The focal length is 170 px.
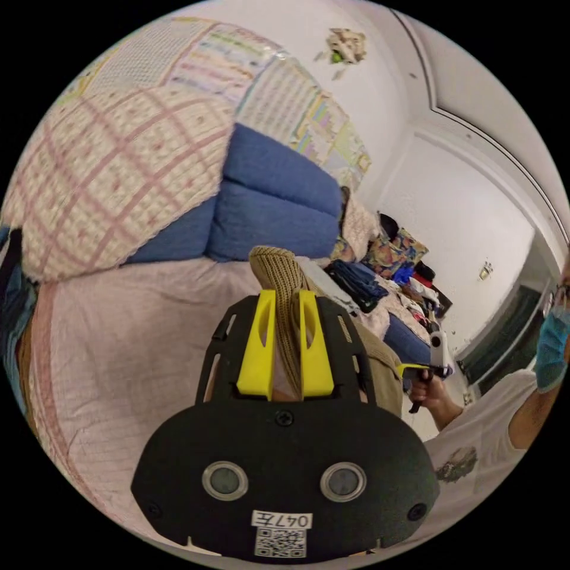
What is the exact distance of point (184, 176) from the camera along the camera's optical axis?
0.610m

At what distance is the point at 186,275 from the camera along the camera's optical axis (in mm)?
832

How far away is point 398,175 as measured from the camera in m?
3.105

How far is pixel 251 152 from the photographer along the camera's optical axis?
0.873 metres

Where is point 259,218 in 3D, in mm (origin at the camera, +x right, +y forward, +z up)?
(-203, 1092, 504)

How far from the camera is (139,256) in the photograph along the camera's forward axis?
629 millimetres

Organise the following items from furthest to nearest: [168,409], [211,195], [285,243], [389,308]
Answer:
[389,308] → [285,243] → [211,195] → [168,409]

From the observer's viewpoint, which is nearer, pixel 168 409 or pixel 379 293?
pixel 168 409

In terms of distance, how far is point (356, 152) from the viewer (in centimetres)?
223.9

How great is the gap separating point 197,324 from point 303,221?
1.257 meters

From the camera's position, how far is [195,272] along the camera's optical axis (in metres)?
0.888

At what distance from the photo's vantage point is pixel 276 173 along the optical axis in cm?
108.0

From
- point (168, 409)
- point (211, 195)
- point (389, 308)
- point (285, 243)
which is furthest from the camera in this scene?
point (389, 308)

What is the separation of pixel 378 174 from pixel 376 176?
0.077m

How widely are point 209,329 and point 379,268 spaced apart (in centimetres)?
350.2

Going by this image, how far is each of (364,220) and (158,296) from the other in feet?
10.085

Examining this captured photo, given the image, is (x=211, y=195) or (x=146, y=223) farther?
(x=211, y=195)

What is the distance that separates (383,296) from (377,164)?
3415 millimetres

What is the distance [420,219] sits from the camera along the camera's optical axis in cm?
315.3

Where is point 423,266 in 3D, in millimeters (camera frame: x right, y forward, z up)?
(3278, 3249, 573)

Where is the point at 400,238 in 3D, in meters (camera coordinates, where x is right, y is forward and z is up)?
(2.608, 3.250, 1.208)

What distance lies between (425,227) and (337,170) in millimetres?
2740

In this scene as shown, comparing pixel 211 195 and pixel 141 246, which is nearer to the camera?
pixel 141 246
